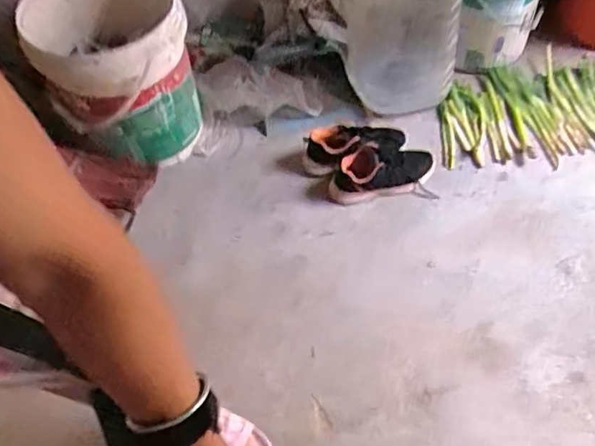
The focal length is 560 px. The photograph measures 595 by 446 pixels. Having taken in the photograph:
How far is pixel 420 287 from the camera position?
1.142 meters

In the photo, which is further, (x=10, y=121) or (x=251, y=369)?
(x=251, y=369)

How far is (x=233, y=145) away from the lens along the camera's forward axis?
1376mm

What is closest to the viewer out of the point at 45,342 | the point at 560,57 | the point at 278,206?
the point at 45,342

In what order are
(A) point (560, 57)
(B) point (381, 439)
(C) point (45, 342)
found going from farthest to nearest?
(A) point (560, 57), (B) point (381, 439), (C) point (45, 342)

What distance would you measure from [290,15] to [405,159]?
48.8 centimetres

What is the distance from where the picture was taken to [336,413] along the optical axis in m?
1.040

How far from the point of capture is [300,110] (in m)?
1.404

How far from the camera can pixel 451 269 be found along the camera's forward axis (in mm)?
1153

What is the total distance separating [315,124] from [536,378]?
0.768 meters

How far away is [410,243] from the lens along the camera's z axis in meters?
1.191

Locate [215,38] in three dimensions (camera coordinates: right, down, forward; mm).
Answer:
(-193, -446, 1409)

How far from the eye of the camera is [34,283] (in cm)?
30.6

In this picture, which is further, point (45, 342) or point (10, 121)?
point (45, 342)

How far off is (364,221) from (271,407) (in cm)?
44.0

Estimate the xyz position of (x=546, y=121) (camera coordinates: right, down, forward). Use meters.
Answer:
(0.612, -0.250, 1.337)

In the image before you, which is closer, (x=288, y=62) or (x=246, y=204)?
(x=246, y=204)

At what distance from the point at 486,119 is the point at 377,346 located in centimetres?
63.3

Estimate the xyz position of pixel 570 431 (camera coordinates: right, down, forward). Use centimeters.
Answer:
(48.8, 37.3, 95.4)

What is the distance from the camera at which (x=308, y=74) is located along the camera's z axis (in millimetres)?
1467

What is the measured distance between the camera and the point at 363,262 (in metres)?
1.199

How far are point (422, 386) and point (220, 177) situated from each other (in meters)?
0.666

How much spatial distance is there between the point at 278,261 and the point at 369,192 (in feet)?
0.826
